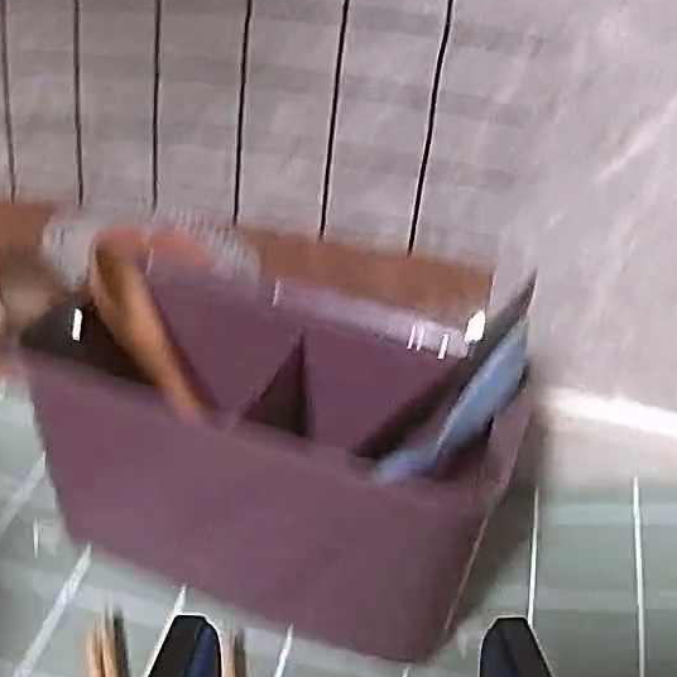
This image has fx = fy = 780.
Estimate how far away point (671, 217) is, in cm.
30.2
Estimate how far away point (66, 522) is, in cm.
33.3
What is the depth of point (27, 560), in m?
0.33
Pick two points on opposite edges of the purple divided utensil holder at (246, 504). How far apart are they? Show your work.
Physical span ~ 12.2 cm
Opposite edges: (195, 588), (308, 313)
Span in pixels = sqrt((308 - 195)**2 + (588 - 313)**2) = 297 px
